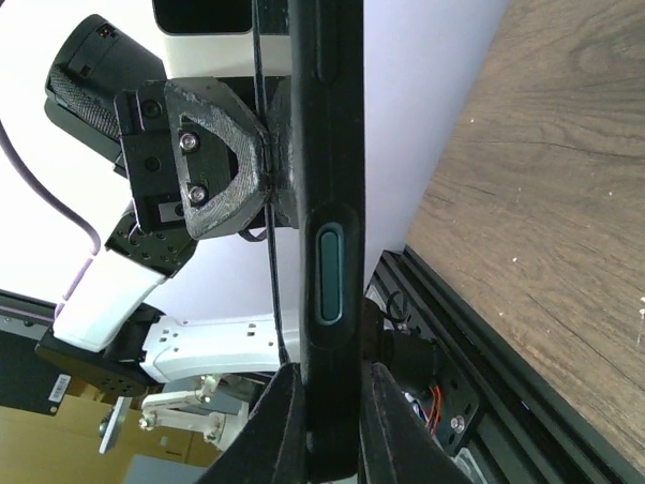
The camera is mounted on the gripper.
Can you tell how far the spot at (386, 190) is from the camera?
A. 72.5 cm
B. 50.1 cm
A
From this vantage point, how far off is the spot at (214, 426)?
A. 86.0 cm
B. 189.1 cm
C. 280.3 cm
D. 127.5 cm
D
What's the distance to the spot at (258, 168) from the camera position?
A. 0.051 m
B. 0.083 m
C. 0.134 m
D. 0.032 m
C
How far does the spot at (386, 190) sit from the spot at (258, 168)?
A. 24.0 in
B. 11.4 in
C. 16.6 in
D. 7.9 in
A
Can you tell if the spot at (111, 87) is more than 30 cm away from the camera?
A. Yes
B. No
B
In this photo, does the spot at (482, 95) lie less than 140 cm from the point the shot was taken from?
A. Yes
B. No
A
